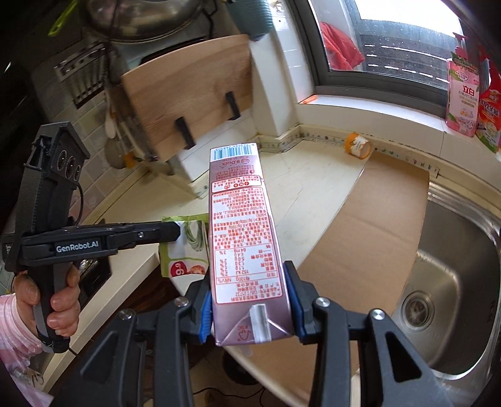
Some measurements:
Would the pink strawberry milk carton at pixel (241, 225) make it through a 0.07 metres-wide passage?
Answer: Yes
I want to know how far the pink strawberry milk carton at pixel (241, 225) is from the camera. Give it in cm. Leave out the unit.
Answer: 11.1
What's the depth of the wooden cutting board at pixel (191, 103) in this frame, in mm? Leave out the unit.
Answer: 346
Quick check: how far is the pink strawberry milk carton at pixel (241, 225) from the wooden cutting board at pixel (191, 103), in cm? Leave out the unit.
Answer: 36.0
